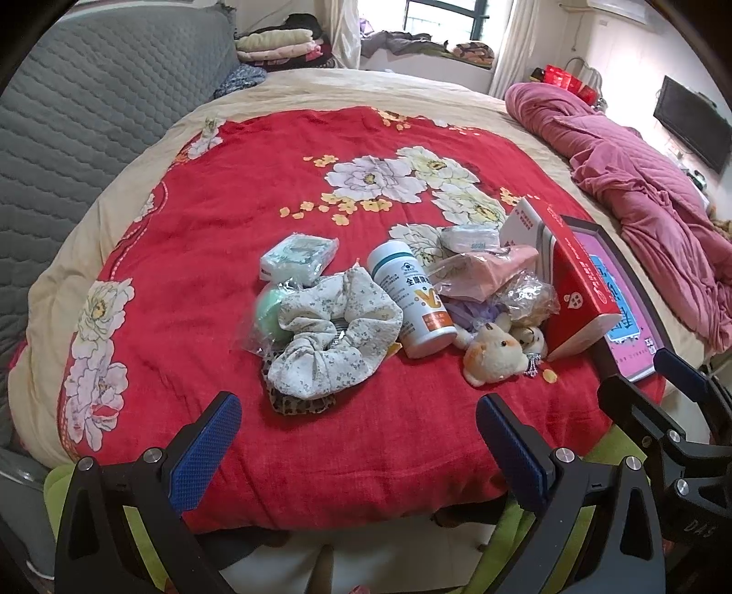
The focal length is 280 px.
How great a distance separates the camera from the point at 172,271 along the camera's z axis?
0.274 meters

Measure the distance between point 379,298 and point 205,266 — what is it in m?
0.205

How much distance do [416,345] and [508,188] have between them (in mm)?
445

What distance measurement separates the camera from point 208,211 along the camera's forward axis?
0.337m

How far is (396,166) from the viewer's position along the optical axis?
0.450 meters

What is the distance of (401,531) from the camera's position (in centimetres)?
51.1

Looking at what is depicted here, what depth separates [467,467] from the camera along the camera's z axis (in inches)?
7.39

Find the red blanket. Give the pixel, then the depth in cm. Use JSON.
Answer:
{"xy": [220, 238], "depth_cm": 30.8}

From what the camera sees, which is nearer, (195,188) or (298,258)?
(298,258)

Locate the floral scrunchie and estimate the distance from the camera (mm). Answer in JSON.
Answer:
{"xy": [330, 334], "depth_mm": 202}

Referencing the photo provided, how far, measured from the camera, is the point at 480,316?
9.91 inches

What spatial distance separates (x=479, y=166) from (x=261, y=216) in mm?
455

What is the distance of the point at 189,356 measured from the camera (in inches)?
8.66

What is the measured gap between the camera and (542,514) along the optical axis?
45 millimetres

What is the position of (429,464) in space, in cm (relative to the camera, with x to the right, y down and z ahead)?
(5.2, 11.5, 18.9)

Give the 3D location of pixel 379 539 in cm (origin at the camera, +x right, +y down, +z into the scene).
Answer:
(4.2, 52.6, 49.7)

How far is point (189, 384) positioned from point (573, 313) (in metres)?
0.362

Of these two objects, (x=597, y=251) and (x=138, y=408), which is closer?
(x=138, y=408)

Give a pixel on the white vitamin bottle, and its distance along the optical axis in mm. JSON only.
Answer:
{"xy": [414, 299], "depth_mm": 238}

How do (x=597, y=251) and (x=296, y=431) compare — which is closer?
(x=296, y=431)
